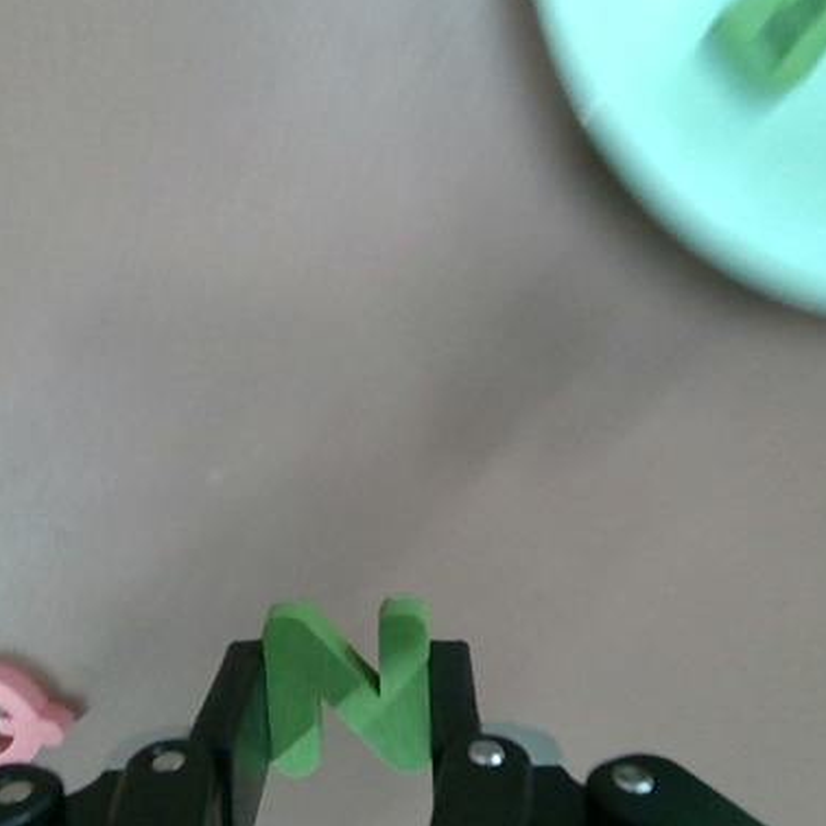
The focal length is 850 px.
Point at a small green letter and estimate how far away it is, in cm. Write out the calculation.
Position in the image: (313, 667)
Edges: (268, 688), (428, 685)
Span in pixels = √((428 − 268)² + (688 − 685)²) = 160 px
Real span ≈ 2.8 cm
Distance = focal length × real span ÷ span in pixels = 850 × 2.8 ÷ 160 = 14.9 cm
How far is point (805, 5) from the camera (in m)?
0.198
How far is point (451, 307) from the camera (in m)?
0.220
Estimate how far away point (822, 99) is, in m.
0.207
